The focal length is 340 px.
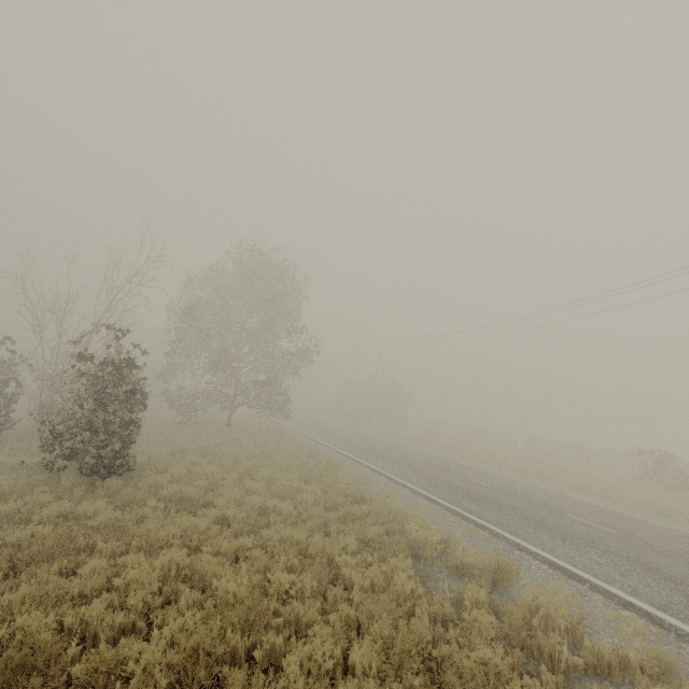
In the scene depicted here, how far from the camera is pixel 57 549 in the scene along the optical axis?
632 centimetres

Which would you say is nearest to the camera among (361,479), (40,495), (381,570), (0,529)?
(381,570)

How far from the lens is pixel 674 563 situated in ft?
27.7

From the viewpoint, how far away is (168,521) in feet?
27.5

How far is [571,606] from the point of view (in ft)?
21.6

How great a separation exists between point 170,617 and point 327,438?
2203 cm

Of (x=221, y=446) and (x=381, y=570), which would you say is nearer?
(x=381, y=570)

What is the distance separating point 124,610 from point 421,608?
4.63 meters

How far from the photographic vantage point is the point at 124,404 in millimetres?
11148

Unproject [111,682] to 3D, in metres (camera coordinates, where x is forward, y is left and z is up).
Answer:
(4.03, 2.72, -3.95)

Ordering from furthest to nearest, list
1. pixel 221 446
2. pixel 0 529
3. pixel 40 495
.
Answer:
pixel 221 446 > pixel 40 495 > pixel 0 529

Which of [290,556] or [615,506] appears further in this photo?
[615,506]

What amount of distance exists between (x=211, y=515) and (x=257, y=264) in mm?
18549

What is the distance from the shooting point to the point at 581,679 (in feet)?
15.6

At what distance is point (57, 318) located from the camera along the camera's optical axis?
16672 millimetres

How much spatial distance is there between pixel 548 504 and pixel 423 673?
10505mm

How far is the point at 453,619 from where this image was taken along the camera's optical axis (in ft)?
19.6

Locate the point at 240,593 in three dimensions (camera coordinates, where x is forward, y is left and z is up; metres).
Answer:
(5.38, 1.62, -3.89)

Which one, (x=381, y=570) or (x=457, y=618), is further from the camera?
(x=381, y=570)

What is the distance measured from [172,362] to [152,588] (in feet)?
72.0

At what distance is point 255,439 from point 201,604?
16.5 m

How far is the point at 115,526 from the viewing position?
7918mm
